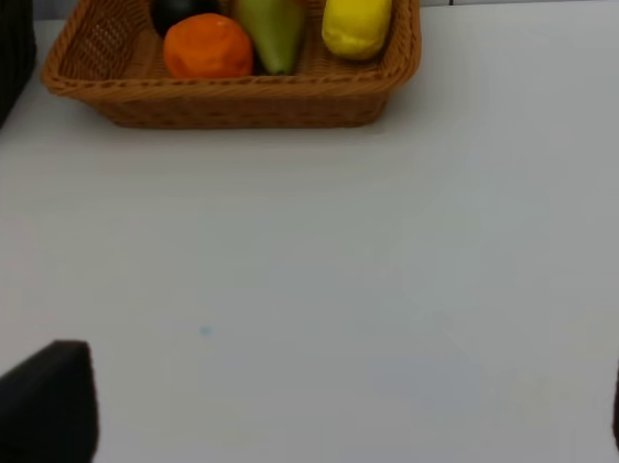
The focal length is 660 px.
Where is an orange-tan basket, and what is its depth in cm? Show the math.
Location: (241, 101)
Edge pixels: (51, 50), (421, 37)
Apparent size = √((421 − 51)² + (50 − 37)²) = 370 px
Physical size ≈ 29.3 cm
Distance from the camera = focal length × physical size / apparent size = 660 × 29.3 / 370 = 52.3 cm
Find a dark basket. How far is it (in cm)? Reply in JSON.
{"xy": [8, 24], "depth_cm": 55.2}
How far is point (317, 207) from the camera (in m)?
0.498
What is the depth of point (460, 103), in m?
0.566
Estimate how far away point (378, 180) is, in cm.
51.2
